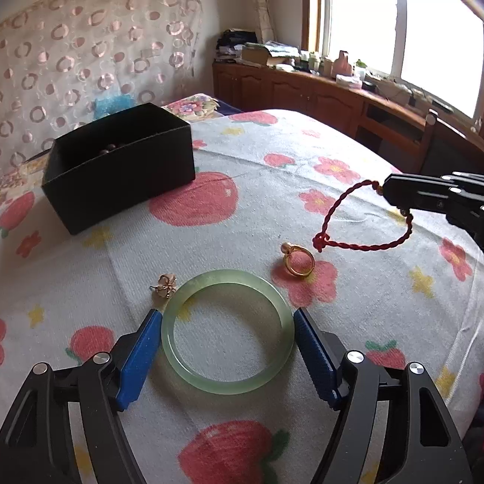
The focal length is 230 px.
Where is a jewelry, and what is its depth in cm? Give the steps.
Position in the image: (165, 288)
Edge pixels: (157, 294), (175, 275)
Size in pixels = √((175 - 157)² + (294 - 275)²) = 26 px
Real size ≈ 1.6 cm
Depth = focal length × real size / size in pixels = 230 × 1.6 / 26 = 14.2 cm
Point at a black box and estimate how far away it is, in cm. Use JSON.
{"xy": [87, 185], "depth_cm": 14.6}
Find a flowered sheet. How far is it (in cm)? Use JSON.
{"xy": [70, 281], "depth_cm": 13.9}
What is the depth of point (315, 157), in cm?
24.1
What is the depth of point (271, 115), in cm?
33.5
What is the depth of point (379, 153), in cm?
125.3
